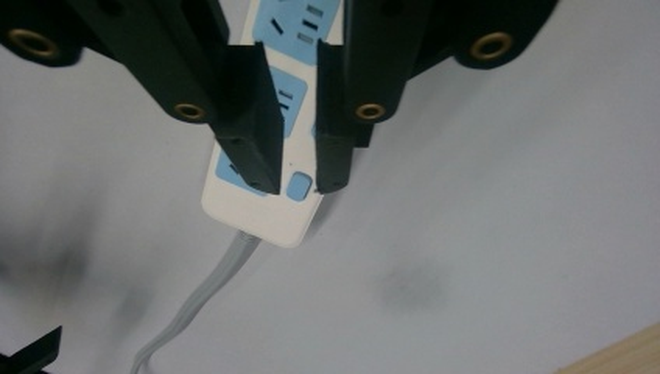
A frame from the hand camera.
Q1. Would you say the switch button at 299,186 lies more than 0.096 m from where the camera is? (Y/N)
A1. Y

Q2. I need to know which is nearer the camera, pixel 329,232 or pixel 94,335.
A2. pixel 329,232

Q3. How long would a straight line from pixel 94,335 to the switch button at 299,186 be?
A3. around 0.326 m

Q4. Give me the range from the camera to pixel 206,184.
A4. around 0.211 m

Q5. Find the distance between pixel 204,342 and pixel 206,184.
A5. around 0.208 m

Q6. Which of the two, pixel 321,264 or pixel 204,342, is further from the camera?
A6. pixel 204,342

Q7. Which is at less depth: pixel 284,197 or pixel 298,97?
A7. pixel 298,97

